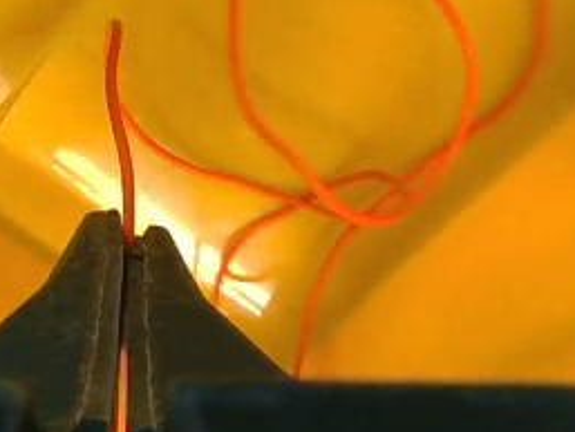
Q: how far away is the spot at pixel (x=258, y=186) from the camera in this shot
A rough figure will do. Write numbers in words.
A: two hundred eleven millimetres
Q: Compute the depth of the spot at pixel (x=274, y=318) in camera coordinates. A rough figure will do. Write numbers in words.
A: two hundred twenty-nine millimetres
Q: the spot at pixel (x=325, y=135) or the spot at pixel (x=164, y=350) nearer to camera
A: the spot at pixel (x=164, y=350)
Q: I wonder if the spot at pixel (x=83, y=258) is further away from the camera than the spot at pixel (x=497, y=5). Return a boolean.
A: false
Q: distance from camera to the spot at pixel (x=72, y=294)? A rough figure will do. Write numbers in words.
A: one hundred six millimetres
